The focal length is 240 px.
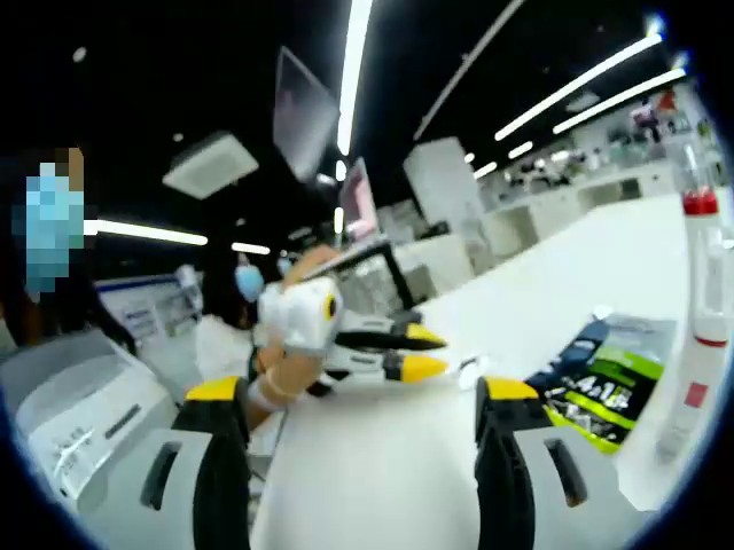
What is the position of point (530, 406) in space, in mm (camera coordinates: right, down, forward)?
(66, 51, 69)

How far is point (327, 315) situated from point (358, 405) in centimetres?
12.2

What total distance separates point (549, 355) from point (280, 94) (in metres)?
1.10

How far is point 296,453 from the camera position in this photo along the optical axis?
0.675ft

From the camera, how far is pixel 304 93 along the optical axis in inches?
23.82

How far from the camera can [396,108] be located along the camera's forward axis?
10.426 feet

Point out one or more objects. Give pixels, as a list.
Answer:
- pouch (602, 390)
- grey machine (69, 418)

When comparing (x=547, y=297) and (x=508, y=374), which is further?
(x=547, y=297)

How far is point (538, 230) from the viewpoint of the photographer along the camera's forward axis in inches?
98.96

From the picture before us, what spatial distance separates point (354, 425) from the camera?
0.23 metres

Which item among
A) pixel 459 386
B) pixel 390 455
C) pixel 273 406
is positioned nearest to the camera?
pixel 390 455

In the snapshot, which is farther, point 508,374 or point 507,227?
point 507,227

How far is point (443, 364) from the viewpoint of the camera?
24.2cm

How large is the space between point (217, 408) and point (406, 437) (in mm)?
171

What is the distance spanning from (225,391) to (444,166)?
4751 mm

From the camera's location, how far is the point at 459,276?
206.3cm

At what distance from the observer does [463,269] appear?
206.6 centimetres

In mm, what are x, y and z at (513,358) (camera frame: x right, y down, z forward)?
(162, 88, 217)
